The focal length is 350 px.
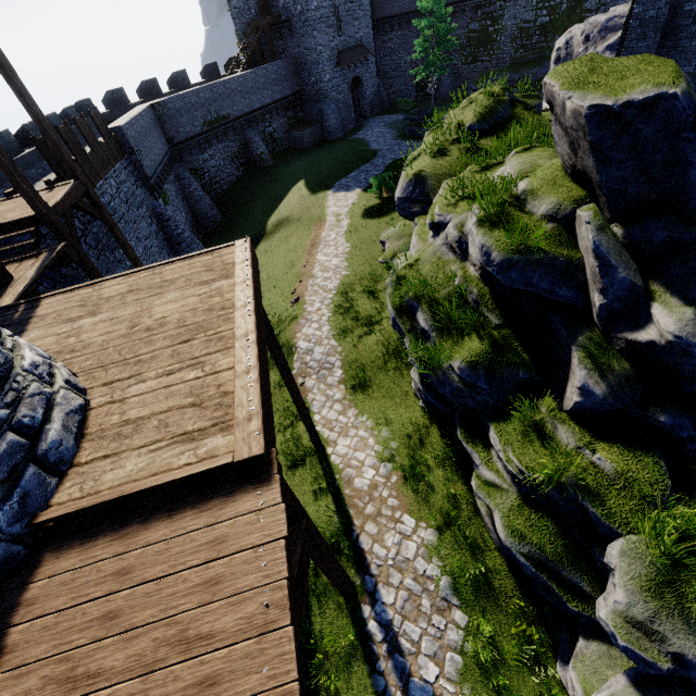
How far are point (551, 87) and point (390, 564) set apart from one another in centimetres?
979

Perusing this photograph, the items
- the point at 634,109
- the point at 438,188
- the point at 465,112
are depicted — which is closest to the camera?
the point at 634,109

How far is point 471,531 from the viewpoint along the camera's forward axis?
7613 mm

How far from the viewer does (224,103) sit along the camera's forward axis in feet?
92.1

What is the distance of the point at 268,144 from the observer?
33.3m

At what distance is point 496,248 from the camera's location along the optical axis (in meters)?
6.73

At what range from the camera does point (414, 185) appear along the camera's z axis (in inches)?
459

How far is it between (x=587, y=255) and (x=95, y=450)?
7.78 meters

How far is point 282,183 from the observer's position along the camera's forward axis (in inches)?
1124

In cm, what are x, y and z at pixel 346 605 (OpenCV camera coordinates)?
(-3, 525, 711)

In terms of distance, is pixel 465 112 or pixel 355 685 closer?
pixel 355 685

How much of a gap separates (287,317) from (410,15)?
137 feet

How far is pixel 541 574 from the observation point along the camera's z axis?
5895mm

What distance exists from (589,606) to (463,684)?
2.72 metres

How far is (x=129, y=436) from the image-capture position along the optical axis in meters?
3.94

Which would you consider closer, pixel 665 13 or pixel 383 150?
pixel 665 13

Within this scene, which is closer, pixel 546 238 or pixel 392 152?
pixel 546 238

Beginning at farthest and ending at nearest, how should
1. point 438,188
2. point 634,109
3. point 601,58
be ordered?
point 438,188 → point 601,58 → point 634,109

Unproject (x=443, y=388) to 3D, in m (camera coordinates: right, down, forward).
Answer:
(2.13, 0.91, 7.79)

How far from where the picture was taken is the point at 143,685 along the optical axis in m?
2.47

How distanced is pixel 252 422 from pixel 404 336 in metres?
6.03

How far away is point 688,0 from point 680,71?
1152 centimetres

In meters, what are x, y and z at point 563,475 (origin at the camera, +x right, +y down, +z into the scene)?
(3.60, 2.13, 5.81)
